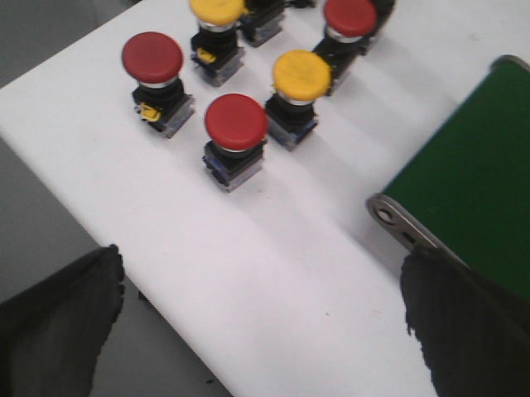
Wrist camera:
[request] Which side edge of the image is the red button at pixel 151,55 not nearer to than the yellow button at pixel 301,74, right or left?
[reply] right
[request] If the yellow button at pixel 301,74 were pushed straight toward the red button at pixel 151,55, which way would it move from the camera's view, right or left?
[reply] left
